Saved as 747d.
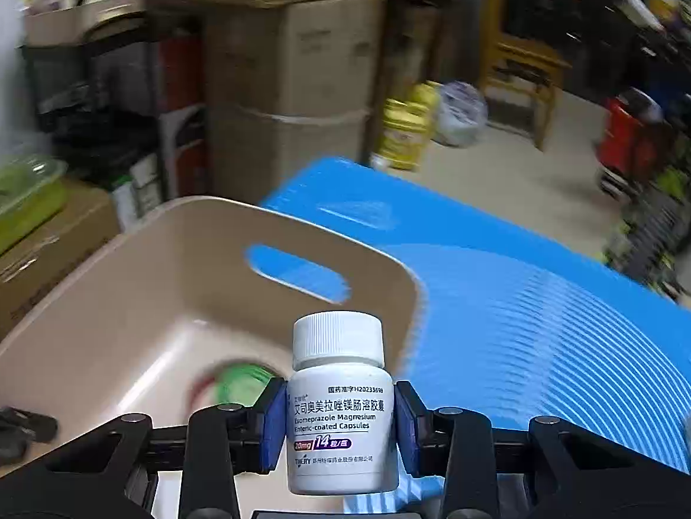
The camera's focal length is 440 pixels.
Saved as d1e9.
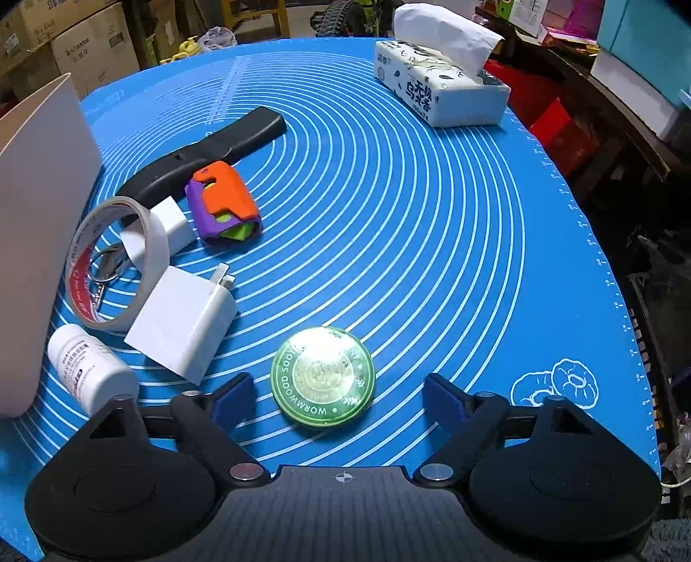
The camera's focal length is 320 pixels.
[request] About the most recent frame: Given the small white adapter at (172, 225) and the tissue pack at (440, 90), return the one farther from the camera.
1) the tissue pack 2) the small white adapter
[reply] 1
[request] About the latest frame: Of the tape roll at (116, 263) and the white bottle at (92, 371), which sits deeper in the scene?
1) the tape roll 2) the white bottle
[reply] 1
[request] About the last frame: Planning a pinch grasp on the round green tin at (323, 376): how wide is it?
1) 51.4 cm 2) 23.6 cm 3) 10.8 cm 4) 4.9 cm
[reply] 4
